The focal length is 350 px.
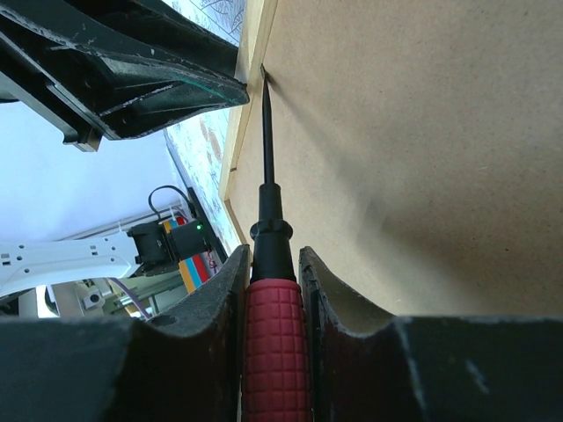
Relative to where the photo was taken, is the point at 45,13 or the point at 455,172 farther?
the point at 45,13

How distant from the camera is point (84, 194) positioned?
2.728ft

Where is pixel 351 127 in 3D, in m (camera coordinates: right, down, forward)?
(0.026, -0.031, 0.127)

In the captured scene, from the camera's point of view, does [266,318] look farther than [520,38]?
Yes

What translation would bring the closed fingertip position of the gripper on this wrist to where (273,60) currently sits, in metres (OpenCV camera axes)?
(-0.001, -0.090, 0.015)

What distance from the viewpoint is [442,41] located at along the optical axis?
0.083 meters

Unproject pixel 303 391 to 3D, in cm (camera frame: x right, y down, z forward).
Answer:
(0.7, 5.1, 9.8)

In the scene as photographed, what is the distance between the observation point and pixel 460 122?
3.38 inches

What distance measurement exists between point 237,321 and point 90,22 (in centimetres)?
14.5

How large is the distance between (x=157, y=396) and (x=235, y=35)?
0.222m

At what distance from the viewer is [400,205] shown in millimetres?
118

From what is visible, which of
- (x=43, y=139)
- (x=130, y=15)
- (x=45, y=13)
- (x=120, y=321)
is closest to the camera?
(x=120, y=321)

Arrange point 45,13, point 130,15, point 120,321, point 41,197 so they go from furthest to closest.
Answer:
point 41,197 → point 130,15 → point 45,13 → point 120,321

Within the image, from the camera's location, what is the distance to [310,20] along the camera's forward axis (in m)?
0.127

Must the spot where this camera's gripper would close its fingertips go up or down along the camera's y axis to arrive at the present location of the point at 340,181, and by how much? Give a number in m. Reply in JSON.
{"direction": "up", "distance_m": 0.031}

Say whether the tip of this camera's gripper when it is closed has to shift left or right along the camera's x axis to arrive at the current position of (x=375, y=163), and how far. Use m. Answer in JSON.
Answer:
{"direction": "right", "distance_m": 0.036}

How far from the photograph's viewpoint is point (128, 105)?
20.0 cm

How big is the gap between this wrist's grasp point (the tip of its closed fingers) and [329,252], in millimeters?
44

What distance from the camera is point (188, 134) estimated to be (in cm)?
50.6

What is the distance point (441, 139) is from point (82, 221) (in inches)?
37.91

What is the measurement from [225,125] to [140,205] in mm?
714

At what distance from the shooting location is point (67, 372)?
0.031 meters

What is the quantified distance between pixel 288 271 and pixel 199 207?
54.8 cm

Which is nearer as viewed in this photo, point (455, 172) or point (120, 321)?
point (120, 321)

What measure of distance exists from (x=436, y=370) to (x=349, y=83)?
0.349 feet

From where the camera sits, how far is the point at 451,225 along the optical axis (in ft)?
0.328

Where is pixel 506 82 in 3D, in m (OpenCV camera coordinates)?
(0.048, -0.028, 0.073)
